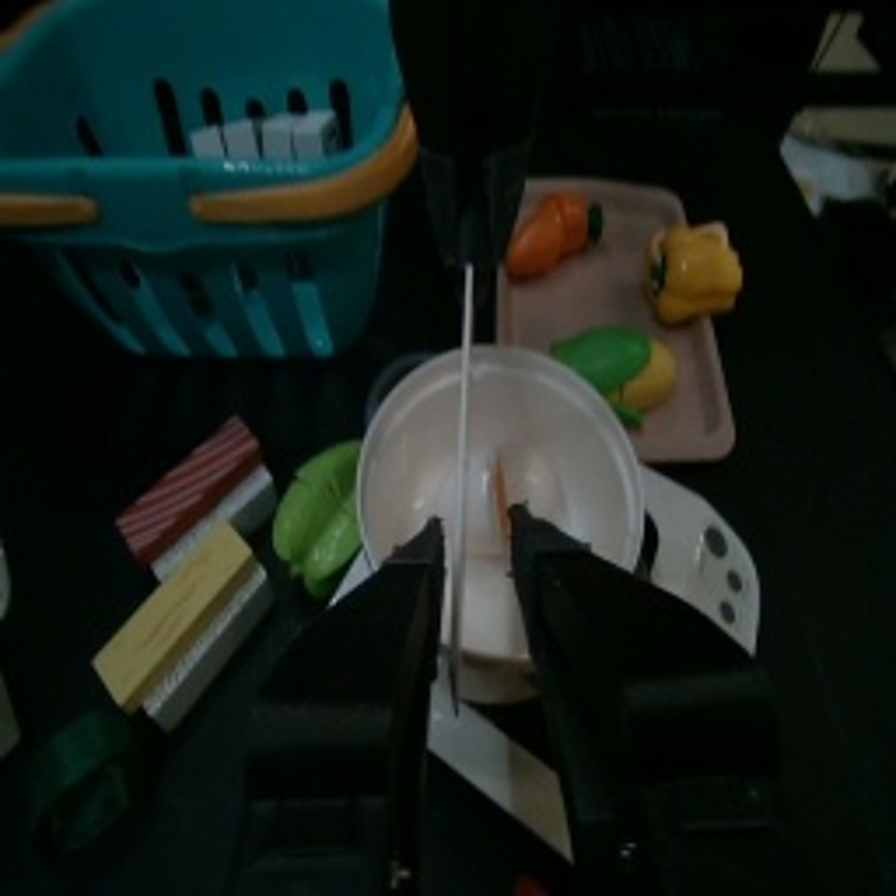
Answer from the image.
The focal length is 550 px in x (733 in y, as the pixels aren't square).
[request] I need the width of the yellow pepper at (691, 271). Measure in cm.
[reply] 5.8 centimetres
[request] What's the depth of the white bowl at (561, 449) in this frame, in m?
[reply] 0.250 metres
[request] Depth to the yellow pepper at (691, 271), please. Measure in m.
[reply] 0.356 metres
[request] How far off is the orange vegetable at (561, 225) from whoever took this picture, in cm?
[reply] 39.3 centimetres
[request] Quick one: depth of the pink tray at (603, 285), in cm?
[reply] 41.0 centimetres
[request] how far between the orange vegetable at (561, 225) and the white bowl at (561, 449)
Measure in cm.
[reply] 19.0 centimetres
